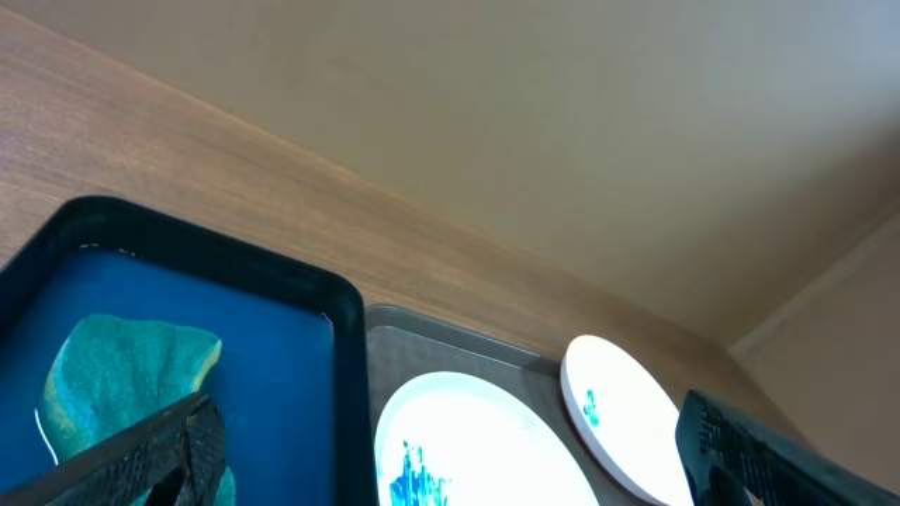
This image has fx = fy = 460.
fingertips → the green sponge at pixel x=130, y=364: 7.8 inches
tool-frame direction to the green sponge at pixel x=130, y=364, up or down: down
